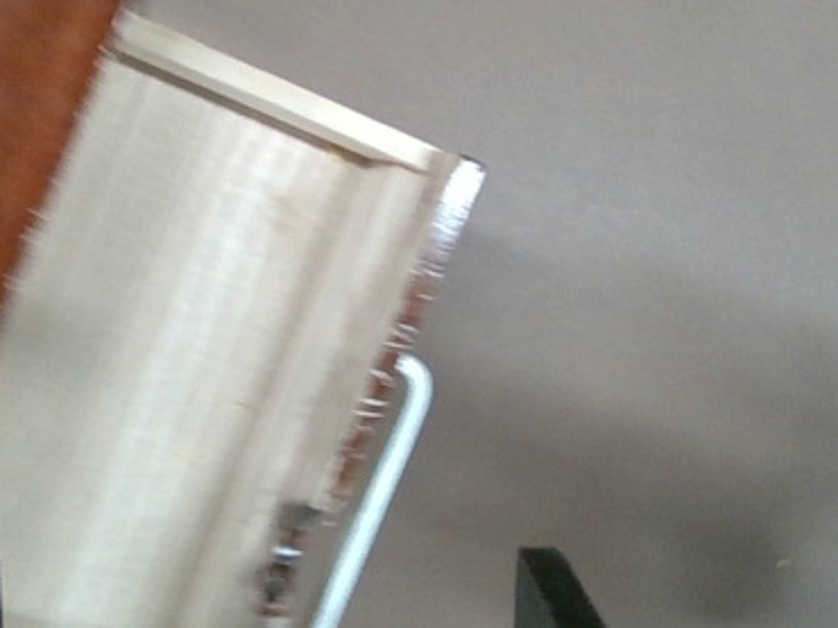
Prompt: Which way, and how far, should the hand shift sideways to be centered on the handle @ x=399, y=445? No need to be exact.
Response: Close to 5 cm right.

Prompt: What distance along the pointing axis separates the jaws from the handle @ x=399, y=445? No need to be exact.
Response: About 20 cm.

